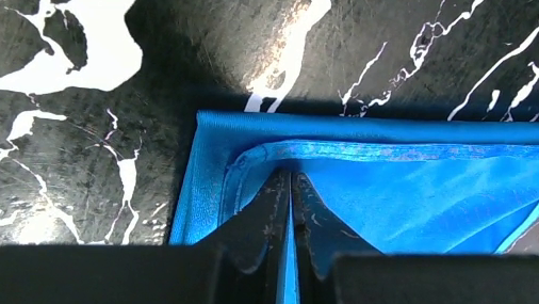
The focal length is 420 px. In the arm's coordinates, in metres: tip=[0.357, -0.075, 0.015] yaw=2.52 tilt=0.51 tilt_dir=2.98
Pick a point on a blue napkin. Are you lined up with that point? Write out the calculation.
Blue napkin: at (418, 186)
Where the gripper would land: (284, 170)
Gap right in the picture ~ 0.065 m
Gap up in the picture ~ -0.030 m
Picture right, in the arm's axes = (cos(yaw), sin(yaw)) = (cos(2.52), sin(2.52)) = (-0.813, 0.582)
Picture up, in the arm's axes = (-sin(yaw), cos(yaw)) = (-0.582, -0.813)
Move = gap right * picture right + gap up * picture up = 0.065 * (-0.813, 0.582) + (-0.030) * (-0.582, -0.813) = (-0.035, 0.062) m
Target = tip + move = (0.357, -0.075) + (-0.035, 0.062) = (0.322, -0.013) m
Distance to move = sqrt((-0.035)**2 + 0.062**2) = 0.071 m
Lined up (within 0.02 m)? 0.071 >= 0.02, so no
